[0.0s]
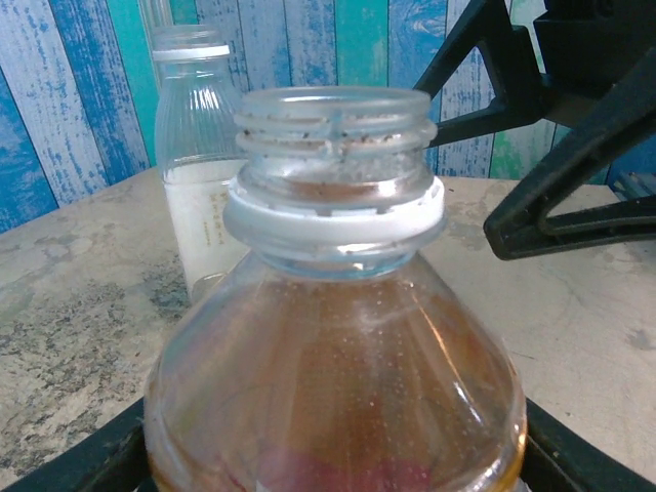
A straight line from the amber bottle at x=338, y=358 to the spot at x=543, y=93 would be 19 cm long.
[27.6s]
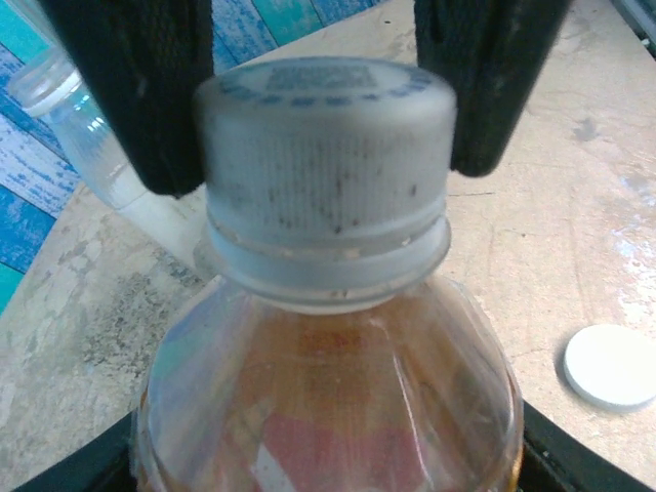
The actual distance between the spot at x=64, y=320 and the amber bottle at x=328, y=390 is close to 47 cm.
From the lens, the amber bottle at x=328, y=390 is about 6 cm away.
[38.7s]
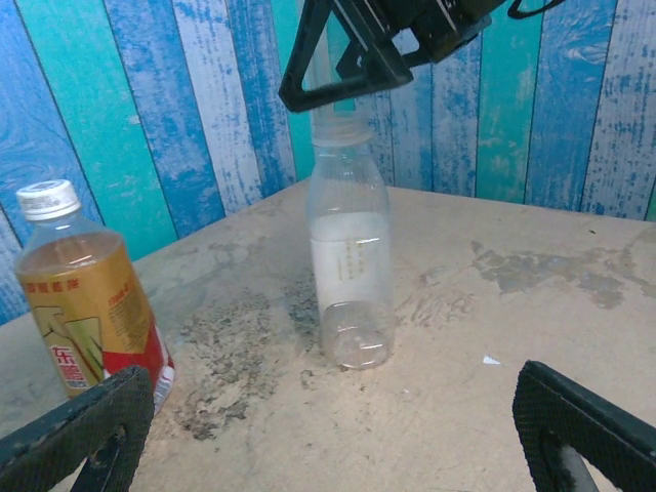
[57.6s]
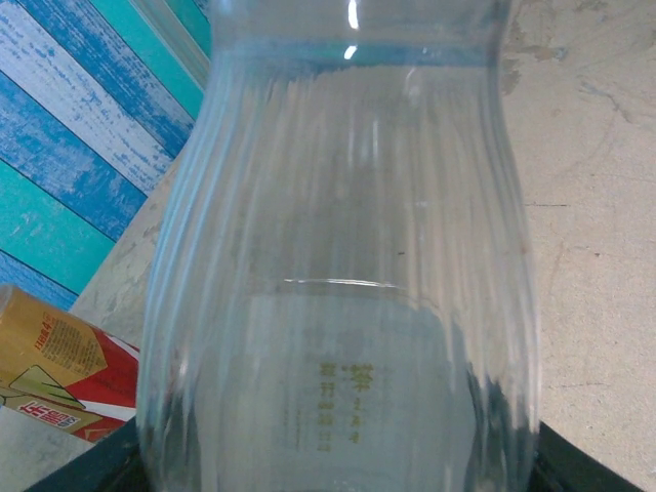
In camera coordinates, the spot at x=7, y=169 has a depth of 51 cm.
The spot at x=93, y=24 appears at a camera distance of 62 cm.
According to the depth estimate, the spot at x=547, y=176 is 28 cm from the camera.
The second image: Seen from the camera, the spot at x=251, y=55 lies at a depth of 67 cm.
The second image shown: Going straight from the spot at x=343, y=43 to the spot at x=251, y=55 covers 22 cm.
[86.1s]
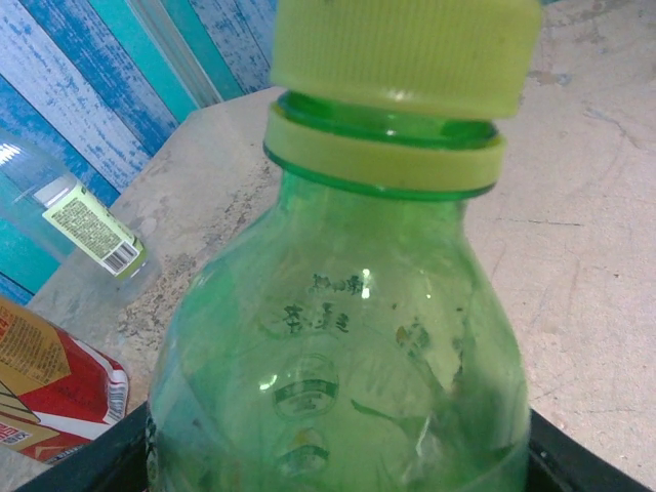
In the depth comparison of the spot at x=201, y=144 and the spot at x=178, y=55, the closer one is the spot at x=201, y=144.
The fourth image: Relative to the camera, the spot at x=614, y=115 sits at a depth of 28 cm.
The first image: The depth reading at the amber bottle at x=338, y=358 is 6 cm.
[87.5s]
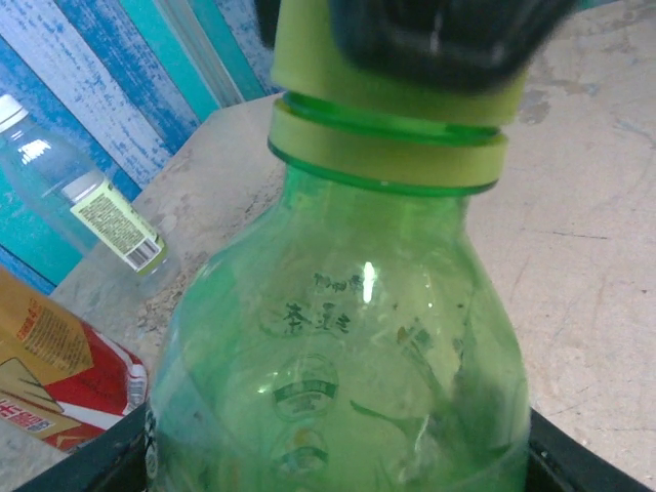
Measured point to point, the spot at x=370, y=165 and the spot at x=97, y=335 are 29 cm apart.
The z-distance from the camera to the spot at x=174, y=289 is 39 cm.
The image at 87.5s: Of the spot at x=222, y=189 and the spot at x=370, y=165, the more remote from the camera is the spot at x=222, y=189.
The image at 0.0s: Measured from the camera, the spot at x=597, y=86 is 16 cm away.
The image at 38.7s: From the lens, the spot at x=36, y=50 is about 45 cm away.
